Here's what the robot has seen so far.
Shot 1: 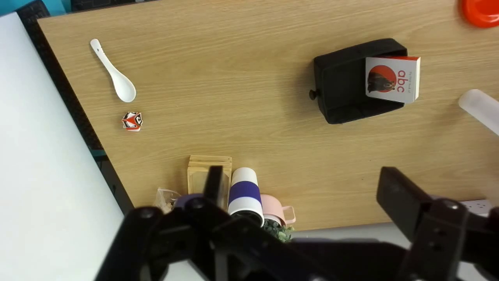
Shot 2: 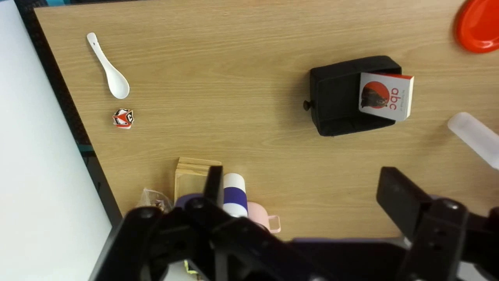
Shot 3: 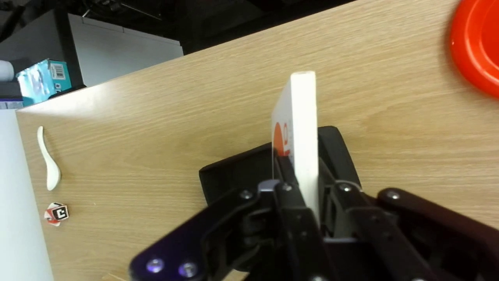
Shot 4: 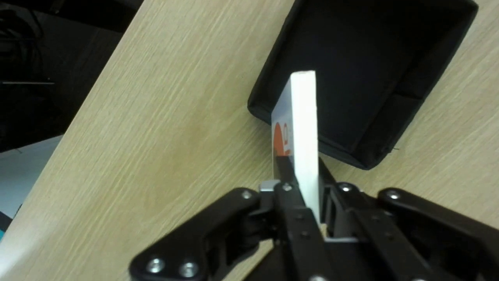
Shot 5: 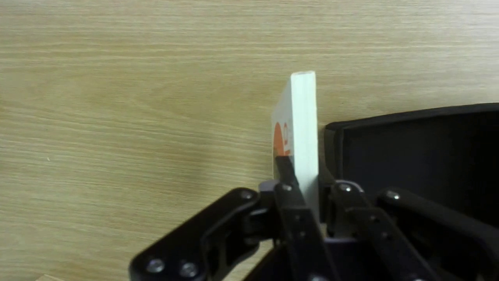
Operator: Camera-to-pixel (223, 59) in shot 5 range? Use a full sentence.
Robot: The depth at pixel (223, 59) in shot 5 is 31.6 centimetres.
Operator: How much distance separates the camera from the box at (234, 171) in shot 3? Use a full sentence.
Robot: The z-distance from the camera to the box at (234, 171) in shot 3 is 40.7 centimetres.
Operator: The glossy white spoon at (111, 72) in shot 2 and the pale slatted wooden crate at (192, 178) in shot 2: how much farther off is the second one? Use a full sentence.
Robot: The distance from the camera to the pale slatted wooden crate at (192, 178) in shot 2 minus the distance to the glossy white spoon at (111, 72) in shot 2 comes out to 13.7 centimetres.
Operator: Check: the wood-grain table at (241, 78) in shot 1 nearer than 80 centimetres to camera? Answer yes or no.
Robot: yes
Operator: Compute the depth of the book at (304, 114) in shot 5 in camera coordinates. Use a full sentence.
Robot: The distance from the camera to the book at (304, 114) in shot 5 is 15.1 centimetres.
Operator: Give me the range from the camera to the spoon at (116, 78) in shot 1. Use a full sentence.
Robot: The z-distance from the camera to the spoon at (116, 78) in shot 1 is 63.3 centimetres.
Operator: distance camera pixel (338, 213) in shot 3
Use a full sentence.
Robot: The camera is separated from pixel (338, 213) in shot 3 by 11.8 centimetres.
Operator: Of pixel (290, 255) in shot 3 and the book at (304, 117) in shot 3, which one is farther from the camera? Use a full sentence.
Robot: Between pixel (290, 255) in shot 3 and the book at (304, 117) in shot 3, the one that lies farther from the camera is the book at (304, 117) in shot 3.
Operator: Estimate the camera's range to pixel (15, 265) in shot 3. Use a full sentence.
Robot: Measured from the camera, pixel (15, 265) in shot 3 is 71.1 centimetres away.
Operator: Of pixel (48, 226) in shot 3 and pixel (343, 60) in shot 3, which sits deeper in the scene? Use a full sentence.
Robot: Of pixel (48, 226) in shot 3 and pixel (343, 60) in shot 3, the one sitting further away is pixel (48, 226) in shot 3.
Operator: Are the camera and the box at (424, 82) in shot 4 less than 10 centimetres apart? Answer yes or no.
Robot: no
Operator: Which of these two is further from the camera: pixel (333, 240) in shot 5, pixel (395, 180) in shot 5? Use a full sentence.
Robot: In terms of distance to the camera, between pixel (333, 240) in shot 5 and pixel (395, 180) in shot 5 the larger belongs to pixel (395, 180) in shot 5.
